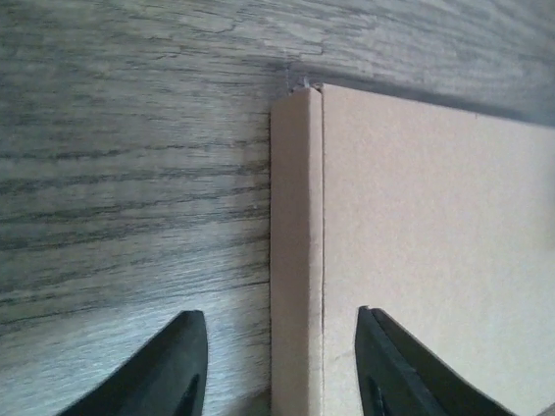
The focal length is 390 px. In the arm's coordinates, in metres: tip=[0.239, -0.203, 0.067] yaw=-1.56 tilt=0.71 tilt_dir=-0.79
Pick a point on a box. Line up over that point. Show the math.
Box: at (427, 213)
Going straight down, the gripper lands at: (199, 288)
Gap right in the picture ≈ 0.088 m
Gap up in the picture ≈ 0.028 m
Picture right, in the arm's axes = (cos(yaw), sin(yaw)) = (cos(-1.56), sin(-1.56)) = (0.011, -1.000)
Picture up, in the arm's axes = (-sin(yaw), cos(yaw)) = (1.000, 0.011)
Move = gap right * picture right + gap up * picture up = 0.088 * (0.011, -1.000) + 0.028 * (1.000, 0.011) = (0.029, -0.088) m
Goal = tip + move = (0.239, -0.203) + (0.029, -0.088) = (0.268, -0.291) m
Length of the move = sqrt(0.029^2 + (-0.088)^2) = 0.093 m
Already lined up (within 0.02 m)? 0.093 >= 0.02, so no
